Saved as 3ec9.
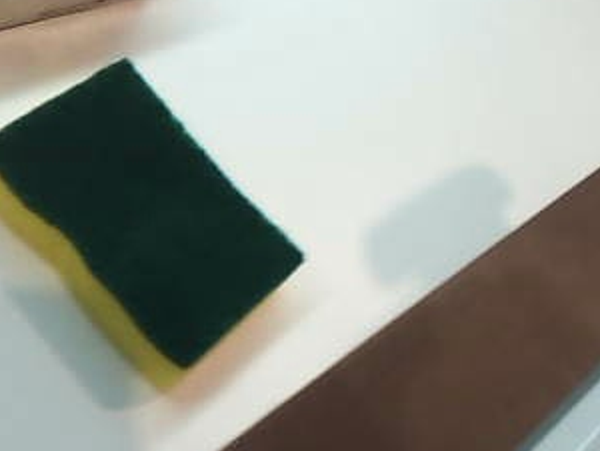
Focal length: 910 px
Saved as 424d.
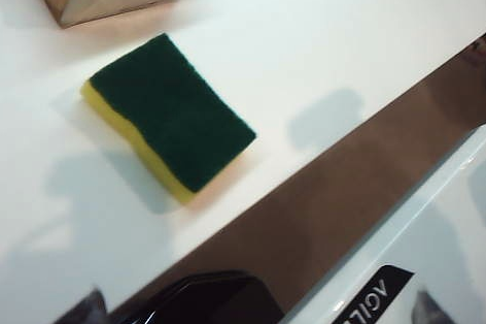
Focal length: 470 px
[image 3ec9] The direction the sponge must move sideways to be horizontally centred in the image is right.
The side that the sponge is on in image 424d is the left.
